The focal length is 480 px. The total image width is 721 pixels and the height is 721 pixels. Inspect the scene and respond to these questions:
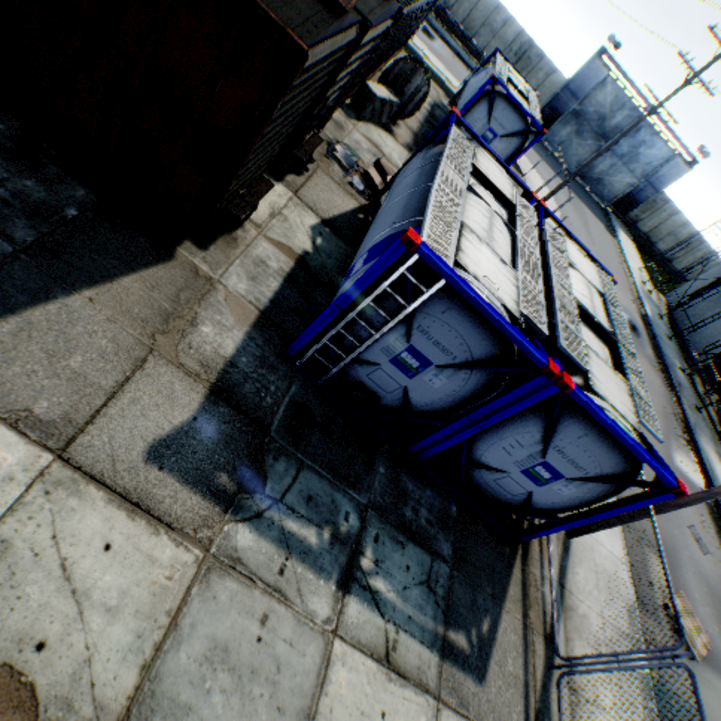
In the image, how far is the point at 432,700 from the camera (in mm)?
6394

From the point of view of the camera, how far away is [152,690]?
435 cm

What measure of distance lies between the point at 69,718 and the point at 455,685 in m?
5.10

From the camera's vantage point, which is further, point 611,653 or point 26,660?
point 611,653

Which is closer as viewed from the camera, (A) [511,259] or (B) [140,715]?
(B) [140,715]

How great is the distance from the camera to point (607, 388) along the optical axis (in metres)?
8.19

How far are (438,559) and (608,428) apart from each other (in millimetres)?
3309

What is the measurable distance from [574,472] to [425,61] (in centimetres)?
2610

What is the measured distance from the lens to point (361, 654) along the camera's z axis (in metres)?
6.04

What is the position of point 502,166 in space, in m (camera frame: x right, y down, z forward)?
(3.28, -4.54, 11.78)

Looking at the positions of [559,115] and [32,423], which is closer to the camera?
[32,423]

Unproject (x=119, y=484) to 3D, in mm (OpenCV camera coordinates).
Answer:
(-2738, 1417, 5127)

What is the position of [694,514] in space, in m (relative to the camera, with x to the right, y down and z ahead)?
(11.58, 5.43, 17.63)

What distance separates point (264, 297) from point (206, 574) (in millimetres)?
4782

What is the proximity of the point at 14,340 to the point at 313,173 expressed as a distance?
28.3 ft

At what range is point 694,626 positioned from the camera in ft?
41.8

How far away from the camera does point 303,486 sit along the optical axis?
6824 mm

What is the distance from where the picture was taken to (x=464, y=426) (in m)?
8.15

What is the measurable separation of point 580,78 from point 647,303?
714 inches

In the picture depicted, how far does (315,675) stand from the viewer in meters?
5.49

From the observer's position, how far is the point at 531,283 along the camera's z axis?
847 cm

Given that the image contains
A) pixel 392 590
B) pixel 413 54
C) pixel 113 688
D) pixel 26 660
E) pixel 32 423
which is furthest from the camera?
pixel 413 54

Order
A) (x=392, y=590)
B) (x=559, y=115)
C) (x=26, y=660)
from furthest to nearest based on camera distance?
(x=559, y=115), (x=392, y=590), (x=26, y=660)
